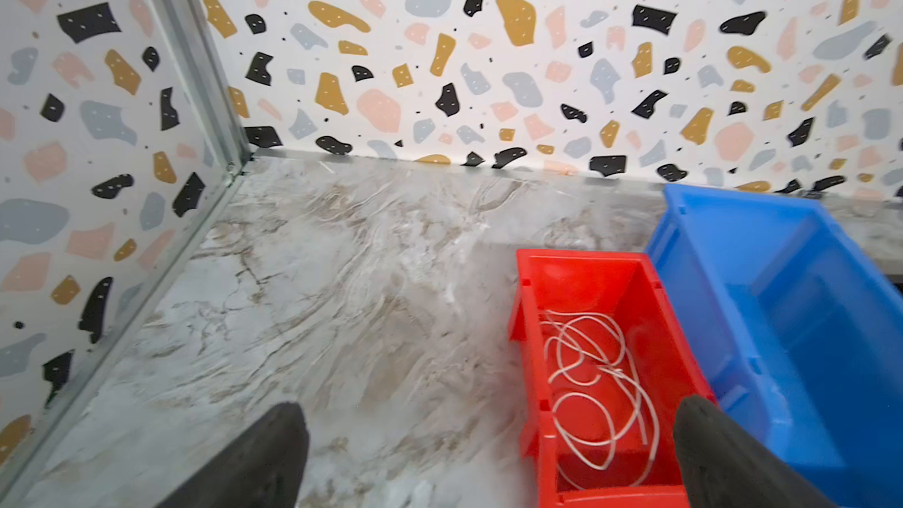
The blue bin at (833, 373) — left of the gripper or not? (Y/N) Answer: N
How far must the end effector move forward until its tips are level with the blue bin at (833, 373) (m)? Answer: About 0.16 meters
